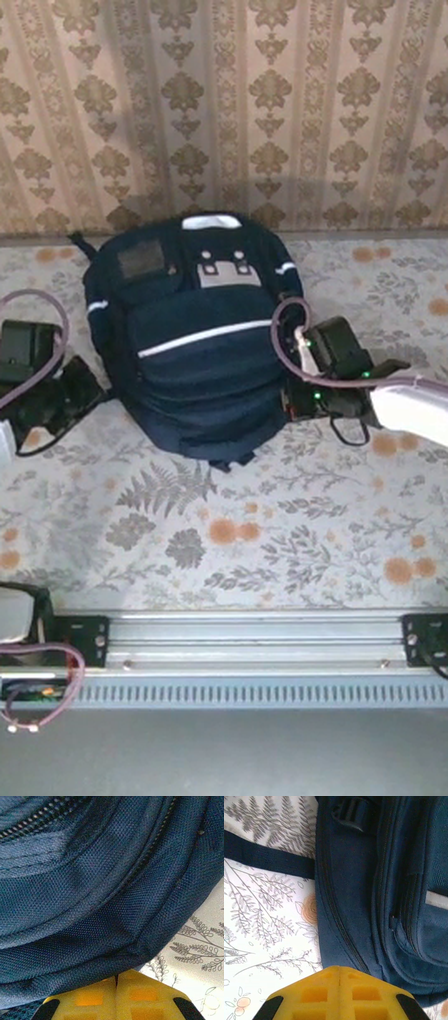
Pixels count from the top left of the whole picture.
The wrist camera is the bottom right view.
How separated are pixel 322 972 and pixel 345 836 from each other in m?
0.133

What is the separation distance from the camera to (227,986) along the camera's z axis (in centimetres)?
18.4

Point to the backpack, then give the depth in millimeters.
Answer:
(395,889), 154 millimeters

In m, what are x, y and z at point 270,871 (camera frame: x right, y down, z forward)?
(-0.071, -0.039, 0.196)

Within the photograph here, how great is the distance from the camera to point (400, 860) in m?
0.150

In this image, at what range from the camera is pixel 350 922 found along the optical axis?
179mm

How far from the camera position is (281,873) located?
0.664 ft

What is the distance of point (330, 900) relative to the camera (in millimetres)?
181

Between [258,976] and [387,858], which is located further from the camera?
[258,976]

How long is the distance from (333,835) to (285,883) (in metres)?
0.076

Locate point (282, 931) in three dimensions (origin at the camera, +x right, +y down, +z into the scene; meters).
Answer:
(-0.062, 0.026, 0.208)

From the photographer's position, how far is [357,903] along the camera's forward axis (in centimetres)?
17.7

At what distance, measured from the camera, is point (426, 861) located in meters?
0.136

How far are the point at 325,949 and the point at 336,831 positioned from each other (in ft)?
0.406

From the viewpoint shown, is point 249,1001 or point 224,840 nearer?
point 224,840

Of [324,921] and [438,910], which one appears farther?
[324,921]

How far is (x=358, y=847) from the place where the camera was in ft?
0.561

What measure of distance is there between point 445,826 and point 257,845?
0.180 metres
